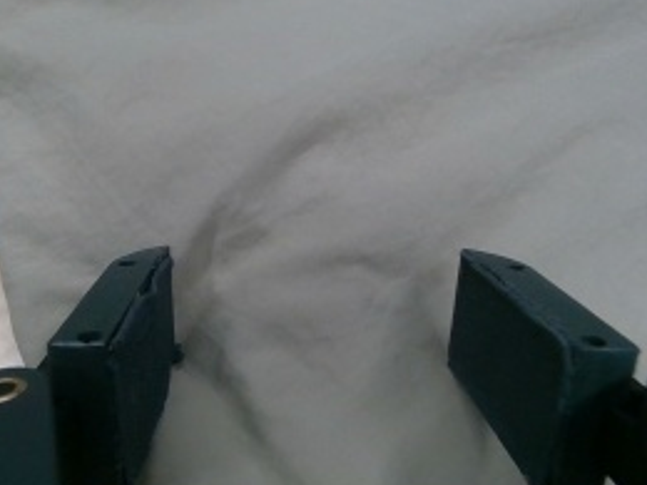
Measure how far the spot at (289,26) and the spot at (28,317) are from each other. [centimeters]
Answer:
About 9.5 centimeters.
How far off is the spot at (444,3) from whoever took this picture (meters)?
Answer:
About 0.146 meters.
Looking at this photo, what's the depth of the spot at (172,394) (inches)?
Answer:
About 3.5 inches.
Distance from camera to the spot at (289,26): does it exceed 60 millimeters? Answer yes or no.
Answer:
Yes.
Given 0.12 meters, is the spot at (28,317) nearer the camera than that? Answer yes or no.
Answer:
Yes.
